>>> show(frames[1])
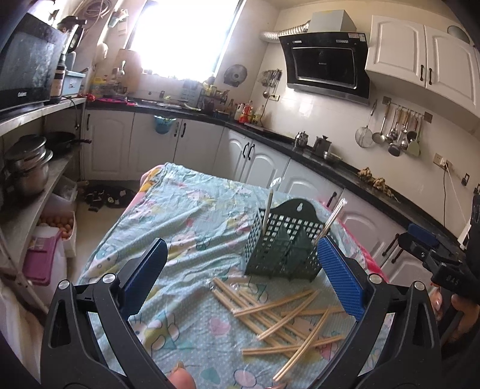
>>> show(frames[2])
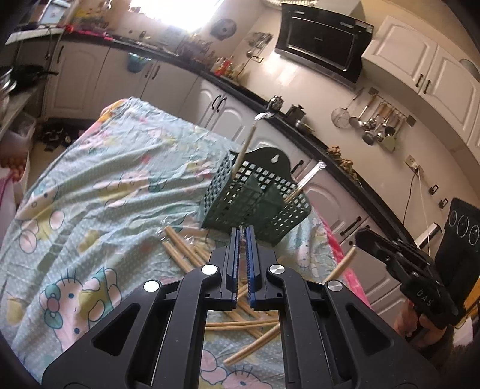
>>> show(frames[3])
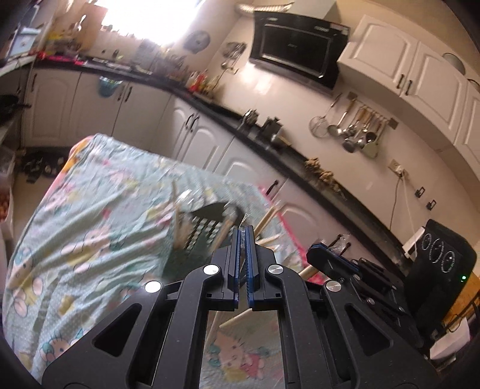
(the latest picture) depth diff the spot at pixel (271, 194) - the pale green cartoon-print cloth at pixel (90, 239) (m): 0.64
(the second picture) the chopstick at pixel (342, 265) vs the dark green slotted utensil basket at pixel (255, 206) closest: chopstick
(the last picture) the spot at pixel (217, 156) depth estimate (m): 1.09
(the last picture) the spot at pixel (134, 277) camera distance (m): 0.25
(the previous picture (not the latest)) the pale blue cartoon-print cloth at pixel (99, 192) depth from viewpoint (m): 0.23
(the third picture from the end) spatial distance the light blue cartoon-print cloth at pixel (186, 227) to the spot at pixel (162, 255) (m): 0.35
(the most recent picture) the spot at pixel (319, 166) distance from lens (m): 1.12
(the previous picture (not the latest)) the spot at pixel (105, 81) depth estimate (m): 0.88
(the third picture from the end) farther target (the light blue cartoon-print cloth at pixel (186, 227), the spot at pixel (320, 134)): spot at pixel (320, 134)
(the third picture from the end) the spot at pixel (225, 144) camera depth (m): 1.63
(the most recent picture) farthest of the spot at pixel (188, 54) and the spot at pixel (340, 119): spot at pixel (188, 54)
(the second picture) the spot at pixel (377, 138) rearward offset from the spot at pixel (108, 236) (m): 0.83
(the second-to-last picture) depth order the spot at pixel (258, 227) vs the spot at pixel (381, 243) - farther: spot at pixel (258, 227)
